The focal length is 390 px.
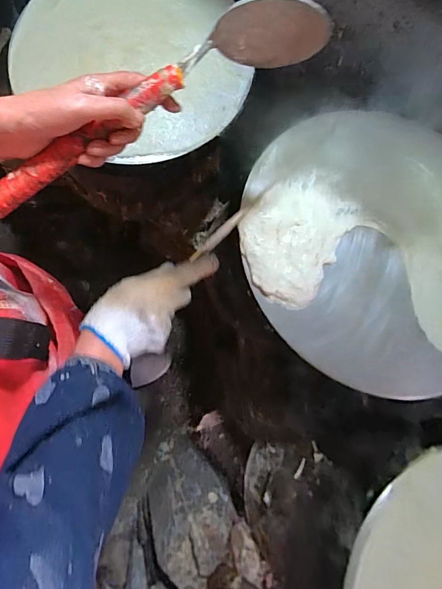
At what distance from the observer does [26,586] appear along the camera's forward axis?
0.917ft

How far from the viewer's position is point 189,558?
1015mm

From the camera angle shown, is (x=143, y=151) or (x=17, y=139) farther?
(x=143, y=151)

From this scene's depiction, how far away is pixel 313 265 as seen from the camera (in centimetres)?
55.2

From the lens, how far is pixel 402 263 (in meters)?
0.59

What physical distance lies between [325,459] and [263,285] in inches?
13.12

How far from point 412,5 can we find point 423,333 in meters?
0.48

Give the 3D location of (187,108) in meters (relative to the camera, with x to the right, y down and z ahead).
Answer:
(-0.052, -0.294, 0.550)

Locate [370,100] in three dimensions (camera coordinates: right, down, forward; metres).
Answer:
(0.280, -0.385, 0.741)

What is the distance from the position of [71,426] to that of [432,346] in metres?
0.46

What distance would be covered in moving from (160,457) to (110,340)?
997 mm

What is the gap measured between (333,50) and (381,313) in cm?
48.7

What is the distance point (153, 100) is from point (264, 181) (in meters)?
0.27

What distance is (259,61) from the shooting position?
13.88 inches

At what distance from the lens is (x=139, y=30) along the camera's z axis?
1.708ft

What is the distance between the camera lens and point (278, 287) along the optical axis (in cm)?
54.1

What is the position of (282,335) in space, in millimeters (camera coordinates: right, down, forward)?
(67, 34, 557)

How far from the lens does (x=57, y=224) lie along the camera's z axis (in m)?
1.26

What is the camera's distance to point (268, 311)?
1.817 ft
